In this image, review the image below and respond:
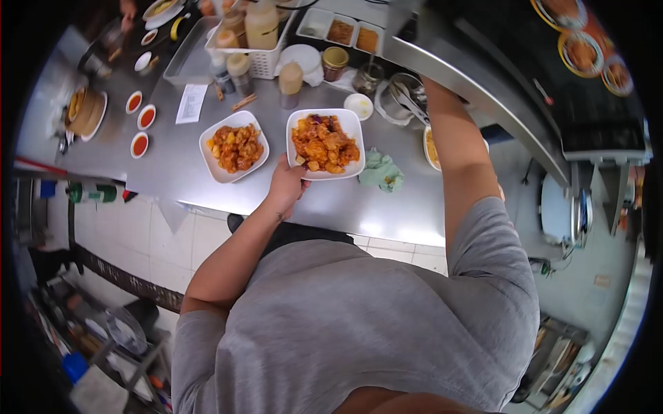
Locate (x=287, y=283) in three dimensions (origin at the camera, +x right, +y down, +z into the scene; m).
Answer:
(-0.051, 0.078, 0.220)

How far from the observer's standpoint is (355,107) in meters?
0.500

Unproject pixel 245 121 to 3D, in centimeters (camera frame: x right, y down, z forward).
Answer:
(-20.8, -21.3, 43.1)

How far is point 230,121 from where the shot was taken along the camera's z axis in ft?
1.381

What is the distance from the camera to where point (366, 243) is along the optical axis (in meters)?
1.427

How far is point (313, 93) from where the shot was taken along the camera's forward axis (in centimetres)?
51.6

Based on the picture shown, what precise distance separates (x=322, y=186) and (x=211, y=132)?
42.2cm

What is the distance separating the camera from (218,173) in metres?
0.411

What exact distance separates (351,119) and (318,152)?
4.51 inches

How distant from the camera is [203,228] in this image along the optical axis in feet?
3.961

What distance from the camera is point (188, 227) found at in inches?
46.30

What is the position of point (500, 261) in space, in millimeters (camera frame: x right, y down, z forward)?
(166, 49, 160)

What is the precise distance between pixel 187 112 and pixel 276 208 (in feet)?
1.345

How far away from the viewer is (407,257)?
157.9 centimetres

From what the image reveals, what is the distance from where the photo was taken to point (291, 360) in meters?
0.147

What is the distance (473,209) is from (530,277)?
112 mm
